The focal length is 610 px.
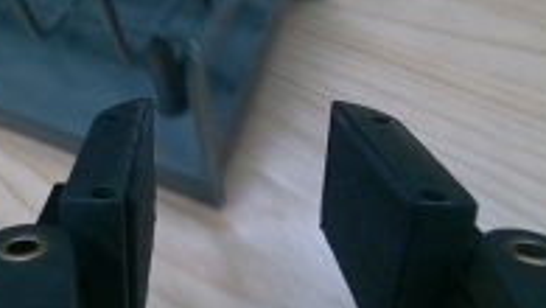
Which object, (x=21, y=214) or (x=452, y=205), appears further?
(x=21, y=214)

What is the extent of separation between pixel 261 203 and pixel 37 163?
70 mm

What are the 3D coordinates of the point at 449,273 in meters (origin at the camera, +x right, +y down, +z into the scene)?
(0.021, 0.014, 0.078)

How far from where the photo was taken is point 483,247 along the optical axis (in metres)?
0.074

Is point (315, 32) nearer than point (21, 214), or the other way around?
point (21, 214)

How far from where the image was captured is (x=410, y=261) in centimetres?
7.7

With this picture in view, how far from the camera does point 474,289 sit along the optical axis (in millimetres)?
74

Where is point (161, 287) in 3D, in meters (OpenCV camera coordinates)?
(-0.029, 0.035, 0.157)

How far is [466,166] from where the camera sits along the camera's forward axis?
17.3 centimetres

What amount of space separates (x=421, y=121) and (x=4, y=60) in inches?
5.01

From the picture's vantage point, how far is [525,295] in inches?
2.62

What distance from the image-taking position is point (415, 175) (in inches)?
3.17

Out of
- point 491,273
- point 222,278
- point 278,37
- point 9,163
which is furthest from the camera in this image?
point 278,37

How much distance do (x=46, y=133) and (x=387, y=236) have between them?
12.5cm

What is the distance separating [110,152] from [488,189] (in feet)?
0.384

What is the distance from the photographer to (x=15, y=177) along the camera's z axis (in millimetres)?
178

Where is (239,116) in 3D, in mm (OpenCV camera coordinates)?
(-11, -12, 185)

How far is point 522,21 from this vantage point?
0.201 m

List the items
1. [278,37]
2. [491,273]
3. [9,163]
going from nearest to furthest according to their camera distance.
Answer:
[491,273] < [9,163] < [278,37]

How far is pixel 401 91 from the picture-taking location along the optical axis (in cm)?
18.8

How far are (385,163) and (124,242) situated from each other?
0.117ft

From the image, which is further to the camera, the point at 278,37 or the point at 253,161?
the point at 278,37
